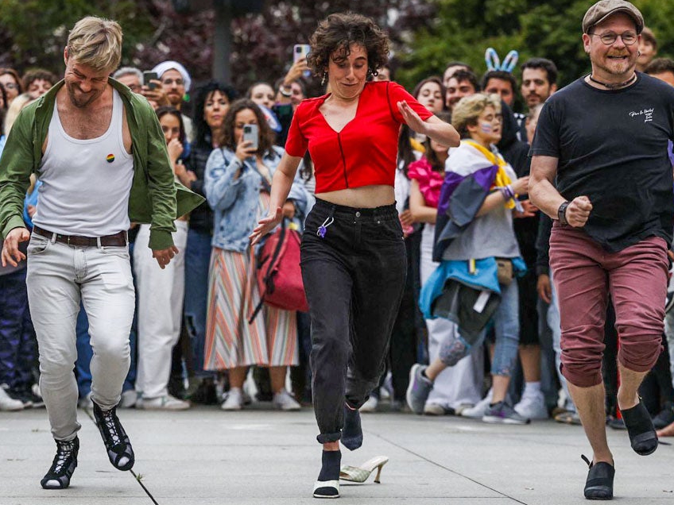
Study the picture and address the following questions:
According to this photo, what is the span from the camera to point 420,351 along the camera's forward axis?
23.4 m

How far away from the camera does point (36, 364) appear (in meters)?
23.0

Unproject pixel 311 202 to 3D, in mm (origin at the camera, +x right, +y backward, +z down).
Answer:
(-180, -22844, -356)

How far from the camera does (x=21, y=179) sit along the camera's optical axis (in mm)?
14499

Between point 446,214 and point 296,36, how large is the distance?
3151cm

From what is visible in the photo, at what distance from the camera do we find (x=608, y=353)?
20.5m

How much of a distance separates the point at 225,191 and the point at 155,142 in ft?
25.5

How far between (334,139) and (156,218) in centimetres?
97

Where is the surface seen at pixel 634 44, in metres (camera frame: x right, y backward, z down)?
(1.33, -14.20, -0.93)

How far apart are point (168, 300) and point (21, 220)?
27.6 feet

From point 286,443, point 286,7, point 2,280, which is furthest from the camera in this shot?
point 286,7

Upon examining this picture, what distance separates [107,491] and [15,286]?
8297 millimetres

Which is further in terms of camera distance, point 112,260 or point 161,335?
point 161,335

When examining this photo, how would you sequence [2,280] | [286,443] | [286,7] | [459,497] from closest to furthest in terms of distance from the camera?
[459,497] < [286,443] < [2,280] < [286,7]

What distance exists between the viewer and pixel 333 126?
14.4 metres

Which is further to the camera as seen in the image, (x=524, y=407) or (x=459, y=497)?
(x=524, y=407)

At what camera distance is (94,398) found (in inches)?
579

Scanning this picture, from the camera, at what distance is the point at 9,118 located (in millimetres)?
22893

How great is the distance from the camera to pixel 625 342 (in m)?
14.1

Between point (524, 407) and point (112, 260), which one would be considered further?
point (524, 407)

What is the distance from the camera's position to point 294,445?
59.9 feet

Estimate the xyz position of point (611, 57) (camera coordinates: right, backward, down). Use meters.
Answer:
(1.22, -14.17, -0.87)

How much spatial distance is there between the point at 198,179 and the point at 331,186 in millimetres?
8848
